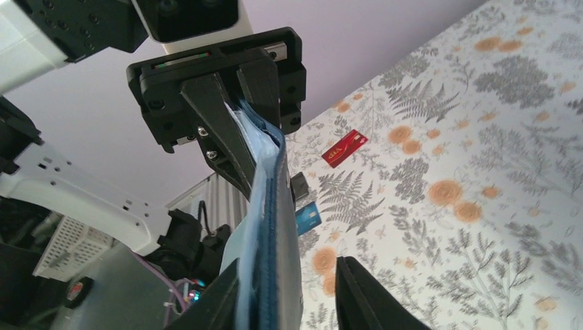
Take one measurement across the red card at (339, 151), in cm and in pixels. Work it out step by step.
Actual span ≈ 8.2 cm
Edges: (328, 161), (360, 134)
Apparent span = √((360 − 328)² + (161 − 134)²) = 42 px
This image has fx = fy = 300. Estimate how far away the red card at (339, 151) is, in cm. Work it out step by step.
Distance from the camera = focal length × actual span / apparent span = 300 × 8.2 / 42 = 58.6 cm
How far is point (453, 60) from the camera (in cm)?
55.6
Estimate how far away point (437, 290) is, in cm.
33.2
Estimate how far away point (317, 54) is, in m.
0.649
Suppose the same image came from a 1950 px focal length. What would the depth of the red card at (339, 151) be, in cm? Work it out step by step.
Distance from the camera = focal length × actual span / apparent span = 1950 × 8.2 / 42 = 380.7 cm
